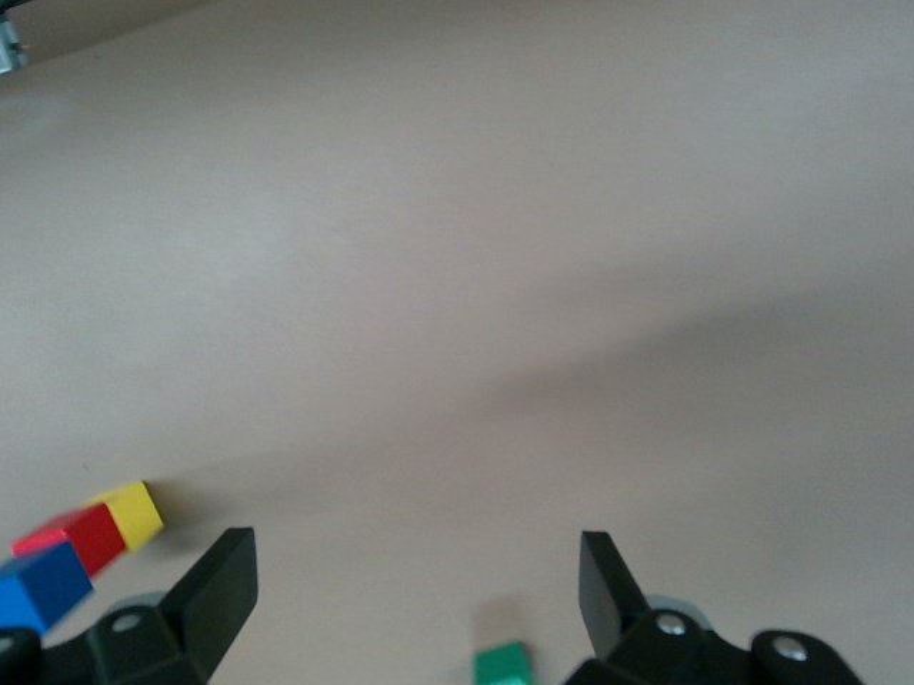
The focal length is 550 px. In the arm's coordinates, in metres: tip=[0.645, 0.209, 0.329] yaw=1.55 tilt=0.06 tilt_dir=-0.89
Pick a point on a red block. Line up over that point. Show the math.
Red block: pixel (90, 528)
Where the gripper would land: (460, 355)
Error right in the picture ≈ -0.302 m
Error up in the picture ≈ -0.130 m
Picture right, in the arm's axes = (cos(yaw), sin(yaw)) = (cos(1.55), sin(1.55)) = (0.021, 1.000)
Picture up, in the arm's axes = (-sin(yaw), cos(yaw)) = (-1.000, 0.021)
Move = error right * picture right + error up * picture up = -0.302 * (0.021, 1.000) + (-0.130) * (-1.000, 0.021) = (0.124, -0.305) m
New position = tip + move = (0.645, 0.209) + (0.124, -0.305) = (0.769, -0.096) m
Distance to move = sqrt(0.124^2 + (-0.305)^2) = 0.329 m
Lined up already (within 0.02 m)? 0.329 >= 0.02, so no
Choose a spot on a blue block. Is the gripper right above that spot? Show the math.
Blue block: pixel (43, 584)
Where the gripper would land: (460, 355)
Error right in the picture ≈ -0.298 m
Error up in the picture ≈ -0.144 m
Picture right, in the arm's axes = (cos(yaw), sin(yaw)) = (cos(1.55), sin(1.55)) = (0.021, 1.000)
Picture up, in the arm's axes = (-sin(yaw), cos(yaw)) = (-1.000, 0.021)
Move = error right * picture right + error up * picture up = -0.298 * (0.021, 1.000) + (-0.144) * (-1.000, 0.021) = (0.138, -0.301) m
New position = tip + move = (0.645, 0.209) + (0.138, -0.301) = (0.783, -0.092) m
Distance to move = sqrt(0.138^2 + (-0.301)^2) = 0.331 m
Lined up (within 0.02 m)? 0.331 >= 0.02, so no
